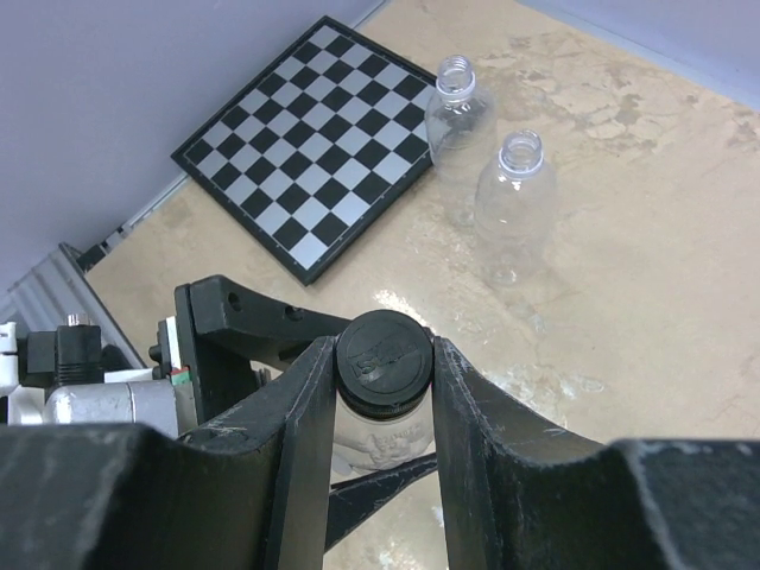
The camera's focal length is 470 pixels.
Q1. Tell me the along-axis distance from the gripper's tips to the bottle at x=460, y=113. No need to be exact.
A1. Approx. 28 centimeters.

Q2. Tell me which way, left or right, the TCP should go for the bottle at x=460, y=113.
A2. Right.

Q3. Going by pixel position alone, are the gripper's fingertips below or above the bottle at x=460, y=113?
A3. Below.

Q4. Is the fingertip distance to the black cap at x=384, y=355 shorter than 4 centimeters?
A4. Yes.

